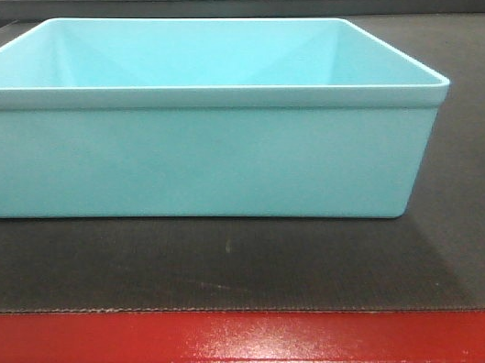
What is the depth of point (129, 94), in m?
0.276
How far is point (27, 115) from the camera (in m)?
0.285
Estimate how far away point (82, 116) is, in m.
0.285
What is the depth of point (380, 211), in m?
0.314
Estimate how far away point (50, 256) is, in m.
0.291
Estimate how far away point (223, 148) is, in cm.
29.6
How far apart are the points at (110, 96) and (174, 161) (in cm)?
6.1
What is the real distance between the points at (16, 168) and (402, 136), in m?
0.254
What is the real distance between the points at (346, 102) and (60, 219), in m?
0.209
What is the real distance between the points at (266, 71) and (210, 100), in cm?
24.3
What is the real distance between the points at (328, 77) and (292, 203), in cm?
23.7
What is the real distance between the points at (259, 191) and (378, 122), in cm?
8.8
